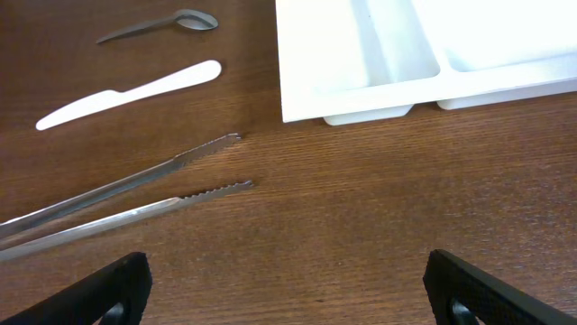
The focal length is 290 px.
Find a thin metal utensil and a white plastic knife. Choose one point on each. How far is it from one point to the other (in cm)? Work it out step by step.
Thin metal utensil: at (173, 203), depth ≈ 20.3 cm
White plastic knife: at (203, 72), depth ≈ 25.5 cm
Difference in the image plane ≈ 10.7 cm
Depth difference = 25.5 - 20.3 = 5.2 cm
Straight-line distance = √(difference in the image plane² + depth difference²) = √(10.7² + 5.2²) = 11.9 cm
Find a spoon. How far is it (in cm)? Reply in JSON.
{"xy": [195, 19], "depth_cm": 28.9}
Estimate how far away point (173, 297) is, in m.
0.175
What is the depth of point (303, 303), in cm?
16.2
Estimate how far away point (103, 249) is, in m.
0.197
